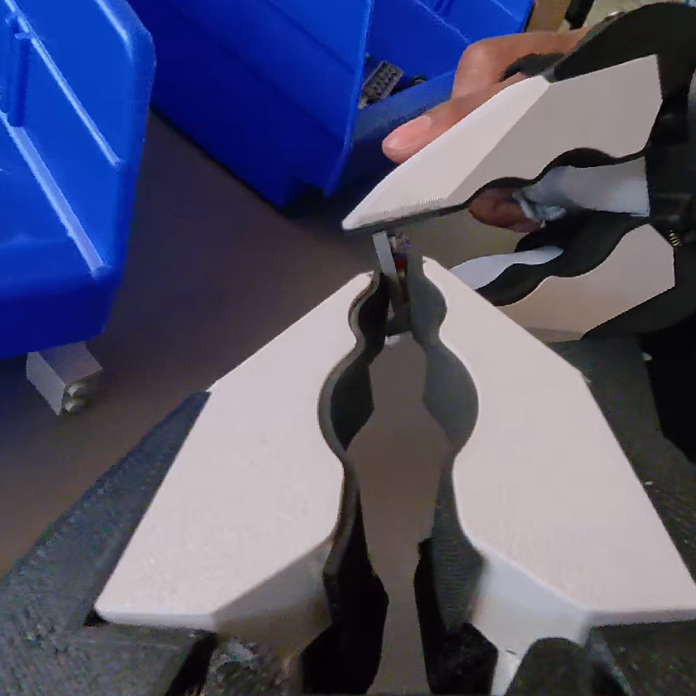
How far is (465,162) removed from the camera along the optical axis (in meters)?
0.15

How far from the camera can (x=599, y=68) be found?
15.6 cm

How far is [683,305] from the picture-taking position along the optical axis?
0.625ft

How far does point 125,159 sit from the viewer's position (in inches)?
5.29

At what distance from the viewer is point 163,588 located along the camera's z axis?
0.227ft

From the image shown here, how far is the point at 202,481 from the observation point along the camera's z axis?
0.269 ft

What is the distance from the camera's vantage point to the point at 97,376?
0.580 feet

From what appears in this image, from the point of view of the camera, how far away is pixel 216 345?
216mm
